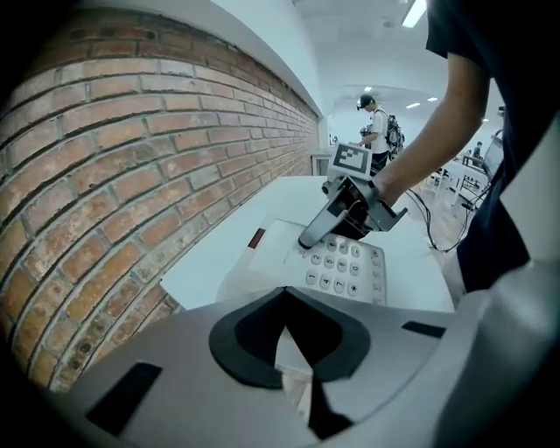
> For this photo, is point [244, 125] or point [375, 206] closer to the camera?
point [375, 206]
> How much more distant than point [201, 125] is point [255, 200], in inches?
9.6
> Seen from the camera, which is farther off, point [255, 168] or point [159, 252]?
point [255, 168]
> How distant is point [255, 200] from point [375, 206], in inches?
18.1
